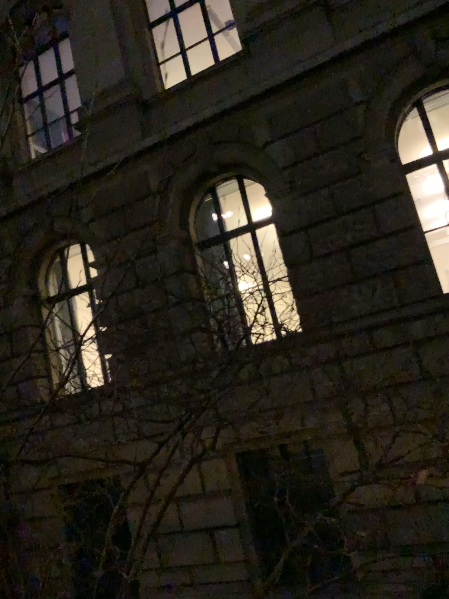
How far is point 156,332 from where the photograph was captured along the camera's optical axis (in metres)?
1.25

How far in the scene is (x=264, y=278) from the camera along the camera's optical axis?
3.69 ft

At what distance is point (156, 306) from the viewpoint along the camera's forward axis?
1.25 meters

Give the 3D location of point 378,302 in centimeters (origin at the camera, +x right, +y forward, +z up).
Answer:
(48, 154, -3)

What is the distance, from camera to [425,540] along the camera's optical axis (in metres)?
1.92

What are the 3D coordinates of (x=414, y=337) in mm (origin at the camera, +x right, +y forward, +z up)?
(543, 1426, -125)

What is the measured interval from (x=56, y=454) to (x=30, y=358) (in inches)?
15.2

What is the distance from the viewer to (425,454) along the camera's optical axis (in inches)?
47.6

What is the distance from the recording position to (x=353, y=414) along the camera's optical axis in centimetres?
159

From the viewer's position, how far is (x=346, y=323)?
1.31m

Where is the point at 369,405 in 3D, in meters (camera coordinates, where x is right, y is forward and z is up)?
(0.46, 1.59, -0.35)

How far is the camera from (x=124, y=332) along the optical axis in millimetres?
1201

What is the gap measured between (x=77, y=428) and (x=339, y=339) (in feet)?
2.21

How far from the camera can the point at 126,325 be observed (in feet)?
3.96
